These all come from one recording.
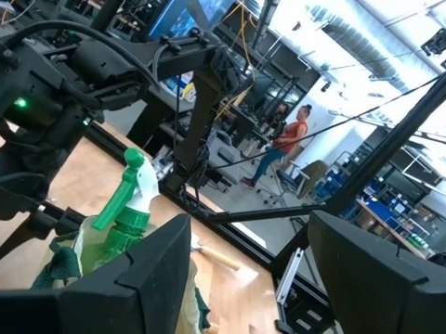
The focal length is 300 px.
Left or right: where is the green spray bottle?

Left.

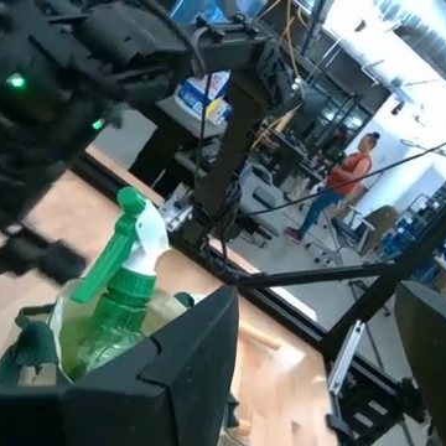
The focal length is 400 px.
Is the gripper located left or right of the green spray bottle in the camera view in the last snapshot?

Right.

